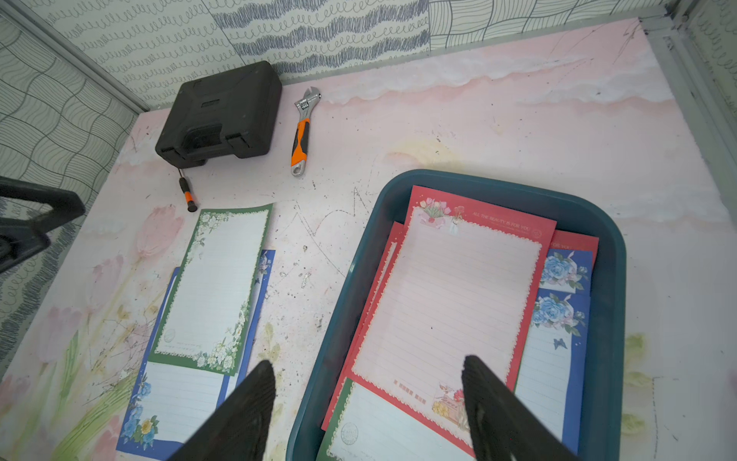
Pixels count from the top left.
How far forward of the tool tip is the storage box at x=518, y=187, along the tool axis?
21.0 cm

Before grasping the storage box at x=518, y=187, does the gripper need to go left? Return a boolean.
False

